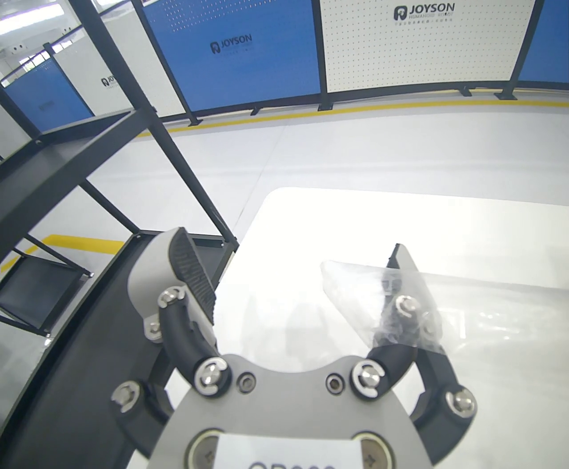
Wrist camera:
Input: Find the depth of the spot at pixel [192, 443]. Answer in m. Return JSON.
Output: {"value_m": 0.047}
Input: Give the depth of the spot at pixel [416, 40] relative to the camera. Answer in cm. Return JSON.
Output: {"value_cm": 145.9}
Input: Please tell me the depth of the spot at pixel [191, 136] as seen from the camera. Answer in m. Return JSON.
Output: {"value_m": 2.093}
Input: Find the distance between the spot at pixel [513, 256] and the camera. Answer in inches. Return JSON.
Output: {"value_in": 8.2}
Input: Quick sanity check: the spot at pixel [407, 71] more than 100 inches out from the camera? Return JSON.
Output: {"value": false}
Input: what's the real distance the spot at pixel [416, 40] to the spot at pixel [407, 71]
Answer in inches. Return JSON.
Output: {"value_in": 8.6}
